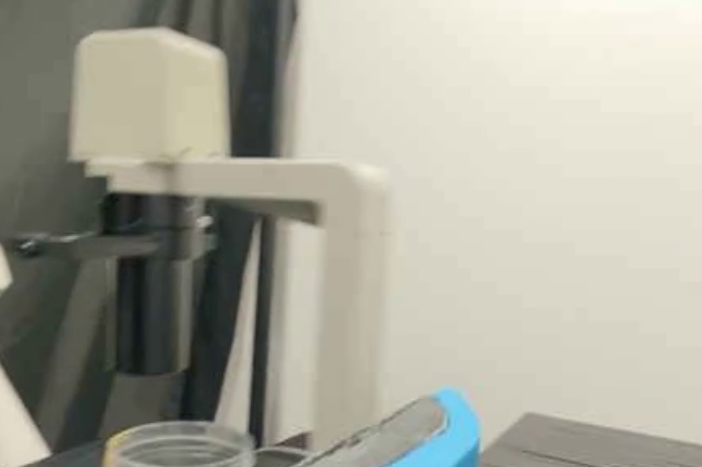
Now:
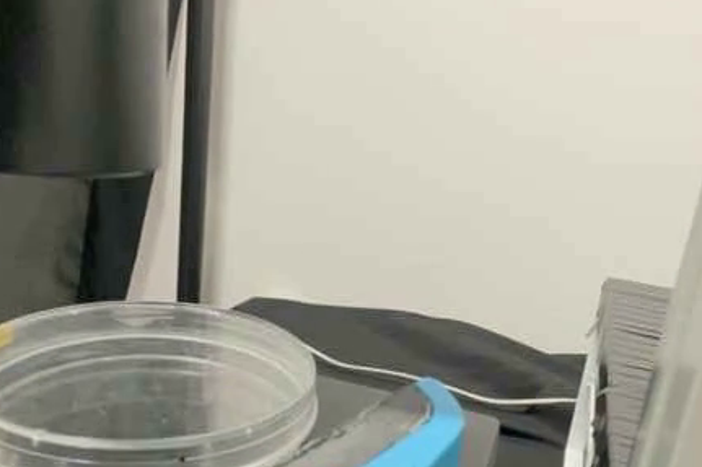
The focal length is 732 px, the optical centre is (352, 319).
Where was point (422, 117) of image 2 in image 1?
[411, 399]
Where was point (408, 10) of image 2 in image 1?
[396, 329]
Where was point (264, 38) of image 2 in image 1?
[304, 350]
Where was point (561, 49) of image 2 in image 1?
[498, 350]
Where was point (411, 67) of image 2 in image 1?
[401, 365]
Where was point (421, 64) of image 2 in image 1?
[407, 363]
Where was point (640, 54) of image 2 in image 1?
[552, 352]
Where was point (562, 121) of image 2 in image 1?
[507, 399]
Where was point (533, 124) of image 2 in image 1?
[487, 401]
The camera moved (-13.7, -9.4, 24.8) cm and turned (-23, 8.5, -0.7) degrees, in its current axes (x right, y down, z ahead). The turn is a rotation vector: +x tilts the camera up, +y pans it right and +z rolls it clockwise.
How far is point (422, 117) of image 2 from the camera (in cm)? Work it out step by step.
In image 1: (411, 399)
Lens distortion: small
With the camera's turn undone = (411, 399) rotated by (23, -8.5, 0.7) degrees = (302, 98)
Shift in x = 302 − 422 = -120 px
Pixels from centre = 302 − 352 = -50 px
Depth = (focal length × move right − pixels from centre × move ahead) / shift = (732 × (-13.7) − (-50) × 24.8) / (-120) = (-10028.4 − (-1240)) / (-120) = -8788.4 / (-120) = 73.2 cm
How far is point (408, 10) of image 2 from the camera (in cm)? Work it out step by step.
In image 1: (396, 329)
Lens distortion: small
With the camera's turn undone = (396, 329) rotated by (23, -8.5, 0.7) degrees = (287, 19)
Shift in x = 287 − 408 = -121 px
Pixels from centre = 287 − 352 = -65 px
Depth = (focal length × move right − pixels from centre × move ahead) / shift = (732 × (-13.7) − (-65) × 24.8) / (-121) = (-10028.4 − (-1612)) / (-121) = -8416.4 / (-121) = 69.6 cm
